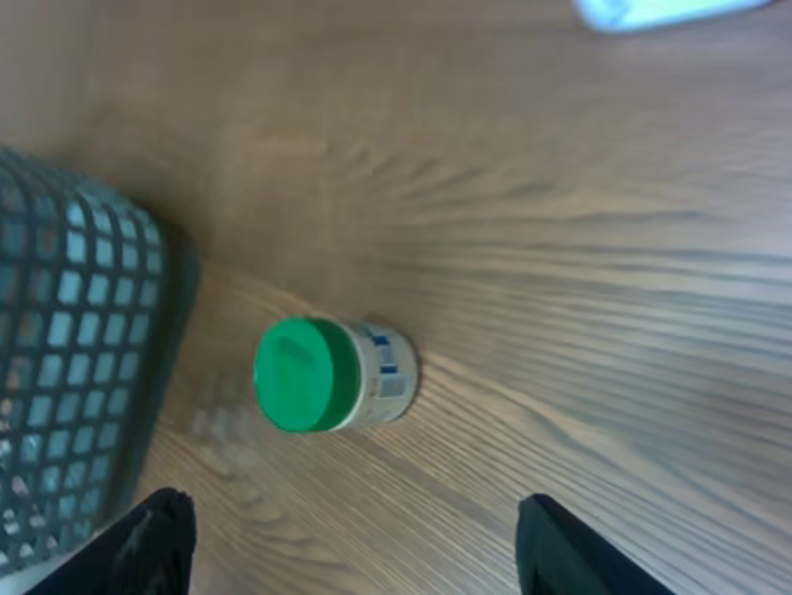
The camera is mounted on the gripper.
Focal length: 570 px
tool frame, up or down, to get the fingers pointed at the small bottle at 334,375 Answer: Go down.
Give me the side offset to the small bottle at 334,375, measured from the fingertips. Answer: Roughly 0.7in left for the small bottle at 334,375.
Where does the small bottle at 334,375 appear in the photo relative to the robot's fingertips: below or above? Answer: The small bottle at 334,375 appears above the robot's fingertips in the photo.
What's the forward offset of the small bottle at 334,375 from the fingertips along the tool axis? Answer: I'd say 7.5in.
